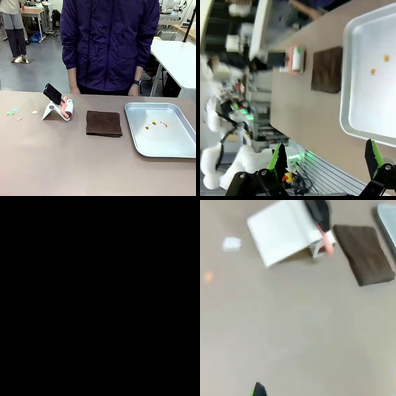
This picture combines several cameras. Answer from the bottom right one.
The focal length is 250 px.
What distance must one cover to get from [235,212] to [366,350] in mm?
388

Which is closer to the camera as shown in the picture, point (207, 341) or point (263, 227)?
point (207, 341)

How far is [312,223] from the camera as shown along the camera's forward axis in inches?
15.90

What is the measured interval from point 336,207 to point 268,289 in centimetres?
33.2

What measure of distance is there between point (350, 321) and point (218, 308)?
0.276 metres

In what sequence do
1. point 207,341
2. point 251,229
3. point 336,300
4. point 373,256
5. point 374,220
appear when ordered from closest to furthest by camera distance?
point 207,341 < point 251,229 < point 336,300 < point 373,256 < point 374,220

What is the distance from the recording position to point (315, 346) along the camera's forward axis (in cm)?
43.9

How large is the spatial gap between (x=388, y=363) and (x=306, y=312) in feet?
0.793

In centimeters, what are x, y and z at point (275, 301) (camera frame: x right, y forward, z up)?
(-3.9, 42.9, -0.6)

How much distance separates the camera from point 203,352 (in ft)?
1.092

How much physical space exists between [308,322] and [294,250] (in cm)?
13.2

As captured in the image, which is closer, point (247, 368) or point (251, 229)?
point (247, 368)

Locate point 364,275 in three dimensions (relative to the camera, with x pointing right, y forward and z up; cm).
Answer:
(15.5, 56.8, 5.6)

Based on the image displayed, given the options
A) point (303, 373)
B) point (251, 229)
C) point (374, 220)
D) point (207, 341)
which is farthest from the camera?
point (374, 220)

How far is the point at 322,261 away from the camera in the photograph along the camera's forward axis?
52.5 centimetres

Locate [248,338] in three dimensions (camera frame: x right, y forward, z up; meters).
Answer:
(-0.078, 0.378, -0.062)

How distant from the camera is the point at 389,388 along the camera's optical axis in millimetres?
508

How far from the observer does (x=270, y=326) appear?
0.407 m

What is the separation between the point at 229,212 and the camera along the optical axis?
0.440 m

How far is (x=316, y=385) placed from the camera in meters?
0.412

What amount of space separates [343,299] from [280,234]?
0.638 ft

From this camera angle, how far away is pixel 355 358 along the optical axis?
0.481 m
